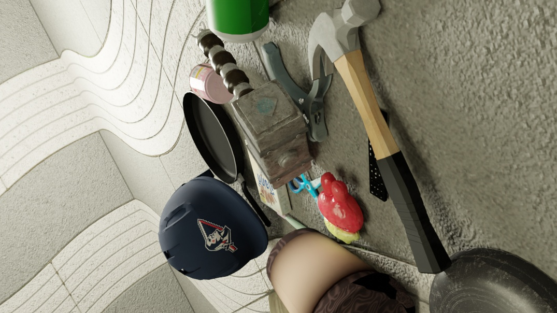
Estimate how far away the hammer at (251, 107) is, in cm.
75.9
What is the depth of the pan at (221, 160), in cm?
105.3
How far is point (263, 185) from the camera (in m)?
0.916
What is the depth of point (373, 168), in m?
0.623
